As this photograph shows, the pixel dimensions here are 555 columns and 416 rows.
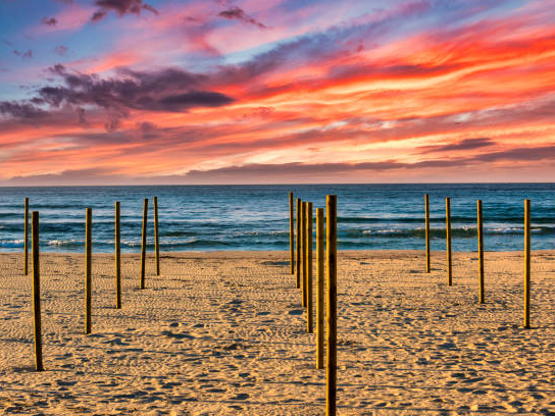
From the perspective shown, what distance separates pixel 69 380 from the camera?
451 cm

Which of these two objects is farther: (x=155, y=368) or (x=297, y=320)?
(x=297, y=320)

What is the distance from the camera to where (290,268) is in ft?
37.9

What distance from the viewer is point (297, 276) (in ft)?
30.1

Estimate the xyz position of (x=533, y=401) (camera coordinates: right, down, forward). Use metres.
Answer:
(2.47, 1.87, 4.07)

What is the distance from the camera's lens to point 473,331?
6.17 meters

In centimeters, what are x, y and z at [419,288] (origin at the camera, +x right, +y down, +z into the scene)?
(312, 176, 919)

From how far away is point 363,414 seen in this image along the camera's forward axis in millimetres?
3815

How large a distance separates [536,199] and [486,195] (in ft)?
44.7

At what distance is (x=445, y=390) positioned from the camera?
431 centimetres

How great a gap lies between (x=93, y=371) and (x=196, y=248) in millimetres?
13781

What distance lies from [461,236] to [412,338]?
17.4 metres

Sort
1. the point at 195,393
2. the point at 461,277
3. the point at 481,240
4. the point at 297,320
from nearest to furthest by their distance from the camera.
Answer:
the point at 195,393, the point at 297,320, the point at 481,240, the point at 461,277

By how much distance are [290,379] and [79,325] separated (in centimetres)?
377

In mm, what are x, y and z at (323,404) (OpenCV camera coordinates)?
(444, 1884, 3999)

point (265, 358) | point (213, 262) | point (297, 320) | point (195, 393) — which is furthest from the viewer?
point (213, 262)

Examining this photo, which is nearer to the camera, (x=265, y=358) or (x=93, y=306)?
(x=265, y=358)

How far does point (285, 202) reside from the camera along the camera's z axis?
54.6m

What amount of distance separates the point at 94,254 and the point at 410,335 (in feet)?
43.2

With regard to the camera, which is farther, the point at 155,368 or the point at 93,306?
the point at 93,306

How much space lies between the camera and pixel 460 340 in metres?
5.81

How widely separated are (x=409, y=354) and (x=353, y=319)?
5.15 ft

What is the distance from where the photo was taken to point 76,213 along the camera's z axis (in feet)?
120
